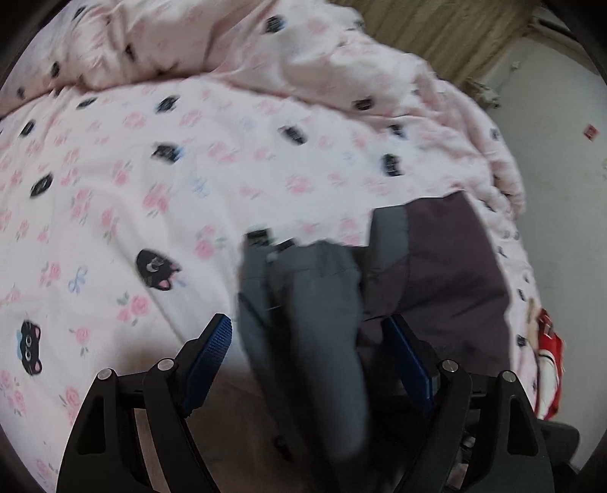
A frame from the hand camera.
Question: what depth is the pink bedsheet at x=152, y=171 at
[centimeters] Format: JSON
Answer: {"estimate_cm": 14.2}

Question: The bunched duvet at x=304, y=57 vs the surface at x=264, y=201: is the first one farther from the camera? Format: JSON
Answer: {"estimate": true}

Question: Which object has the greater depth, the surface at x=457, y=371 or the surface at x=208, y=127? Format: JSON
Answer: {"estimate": "surface at x=208, y=127"}

